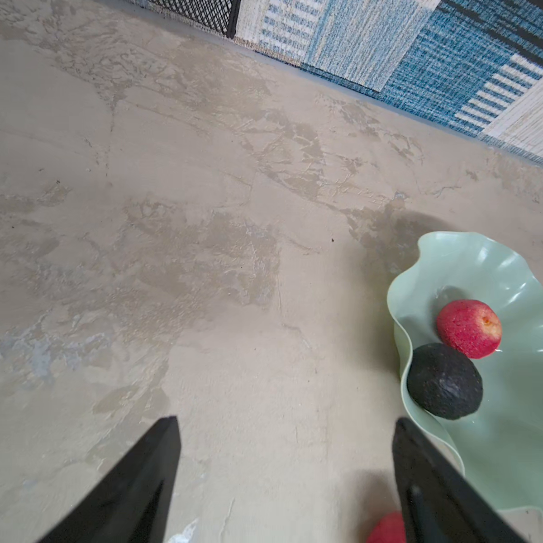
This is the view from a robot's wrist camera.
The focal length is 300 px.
In which direction, left or right, would the avocado near column 443, row 381 need to slide to be horizontally centred in this wrist-camera image? Format: JSON
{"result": "left"}
What direction should the gripper shift laterally to get closer to the fruit bowl near column 519, row 445? Format: JSON
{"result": "right"}
Quick check: if the gripper pushes 6 centimeters straight ahead, do the fingertips stop short of the fruit bowl near column 519, row 445? Format: JSON
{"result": true}
For the gripper to move toward the fruit bowl near column 519, row 445, is the correct image-space direction up or down? Format: JSON
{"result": "down"}
